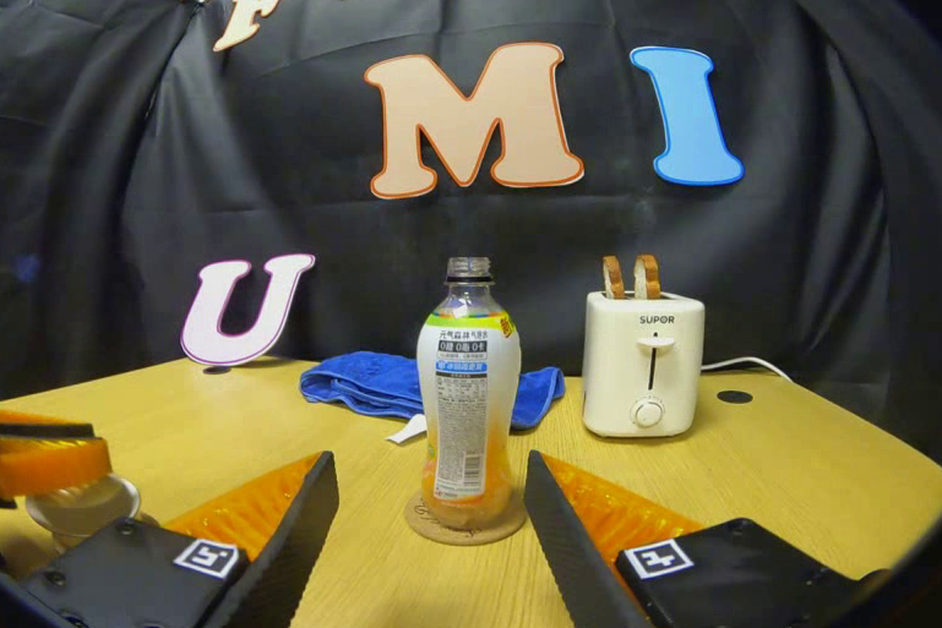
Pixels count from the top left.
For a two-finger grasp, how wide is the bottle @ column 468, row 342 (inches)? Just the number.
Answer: 2.3
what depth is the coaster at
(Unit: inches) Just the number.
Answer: 9.5
